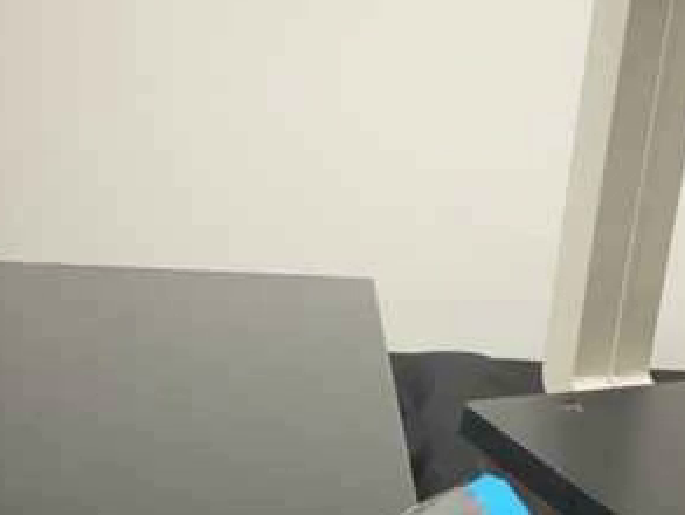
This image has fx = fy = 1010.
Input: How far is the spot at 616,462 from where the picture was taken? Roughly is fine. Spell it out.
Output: Twelve inches
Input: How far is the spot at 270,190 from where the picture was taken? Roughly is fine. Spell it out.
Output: Thirty-four inches
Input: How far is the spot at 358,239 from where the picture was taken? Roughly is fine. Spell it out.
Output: Thirty-four inches
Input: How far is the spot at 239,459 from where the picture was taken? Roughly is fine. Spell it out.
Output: Fourteen inches
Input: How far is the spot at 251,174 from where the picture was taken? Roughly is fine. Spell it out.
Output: Thirty-four inches
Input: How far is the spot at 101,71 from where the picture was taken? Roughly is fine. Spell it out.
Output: Thirty-three inches
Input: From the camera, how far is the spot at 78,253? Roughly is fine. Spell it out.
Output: Thirty-four inches
